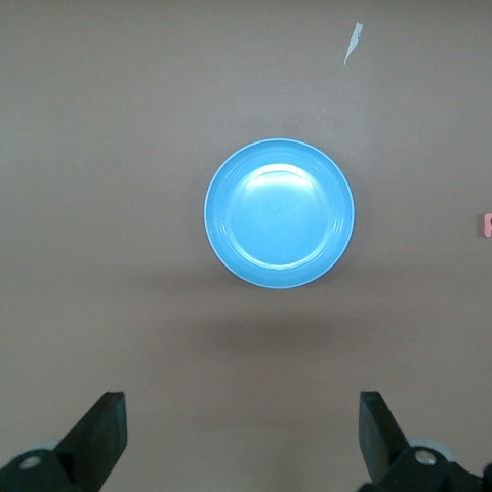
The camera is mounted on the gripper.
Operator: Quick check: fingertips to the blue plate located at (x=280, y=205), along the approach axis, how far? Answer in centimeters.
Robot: approximately 38.2cm
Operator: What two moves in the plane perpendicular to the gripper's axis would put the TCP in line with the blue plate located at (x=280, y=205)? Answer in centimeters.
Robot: 2.5cm right and 9.0cm up
